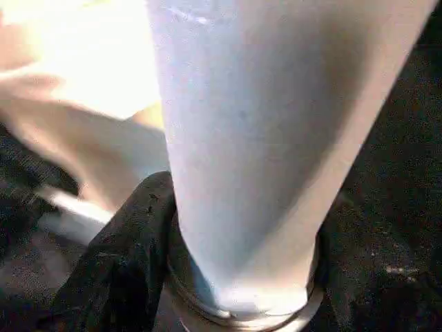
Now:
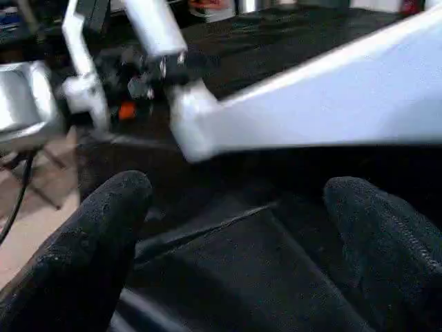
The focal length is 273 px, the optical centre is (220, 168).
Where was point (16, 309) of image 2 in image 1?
on the gripper
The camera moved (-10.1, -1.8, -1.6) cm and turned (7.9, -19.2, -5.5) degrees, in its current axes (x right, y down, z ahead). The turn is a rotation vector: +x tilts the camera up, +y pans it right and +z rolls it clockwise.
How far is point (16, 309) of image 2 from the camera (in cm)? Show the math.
Match in image 1: it moves with the camera, so can't triangulate
Estimated depth ≈ 5.1 cm
